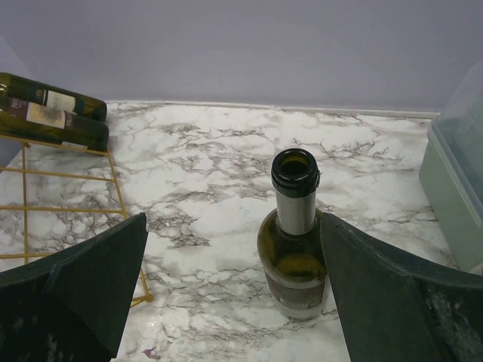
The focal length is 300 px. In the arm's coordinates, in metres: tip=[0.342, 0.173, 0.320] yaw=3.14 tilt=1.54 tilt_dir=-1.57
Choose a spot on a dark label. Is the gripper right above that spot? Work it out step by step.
Dark label: pixel (307, 298)
Spot straight below the gripper: (279, 340)
Gap right in the picture ~ 0.038 m
Gap up in the picture ~ 0.013 m
Picture right, in the arm's axes = (cos(yaw), sin(yaw)) = (cos(3.14), sin(3.14)) = (-1.000, 0.002)
Picture up, in the arm's axes = (-sin(yaw), cos(yaw)) = (-0.002, -1.000)
Move = gap right * picture right + gap up * picture up = 0.038 * (-1.000, 0.002) + 0.013 * (-0.002, -1.000) = (-0.038, -0.013) m
Goal = tip + move = (0.342, 0.173) + (-0.038, -0.013) = (0.304, 0.160) m
Distance to move = sqrt((-0.038)**2 + (-0.013)**2) = 0.040 m
Lined up (within 0.02 m)? 0.040 >= 0.02, so no
